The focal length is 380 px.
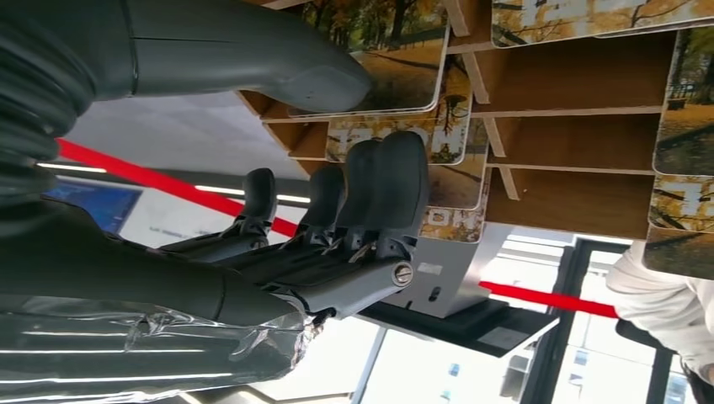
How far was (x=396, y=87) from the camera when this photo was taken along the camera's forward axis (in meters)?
0.137

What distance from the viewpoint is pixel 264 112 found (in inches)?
7.44

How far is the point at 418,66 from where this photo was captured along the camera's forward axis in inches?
5.27

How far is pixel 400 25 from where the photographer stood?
13.9cm

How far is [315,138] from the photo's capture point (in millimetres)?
206

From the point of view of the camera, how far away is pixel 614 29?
114 mm

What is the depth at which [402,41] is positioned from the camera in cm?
13.8

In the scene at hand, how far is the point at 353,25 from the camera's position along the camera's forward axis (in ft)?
0.488
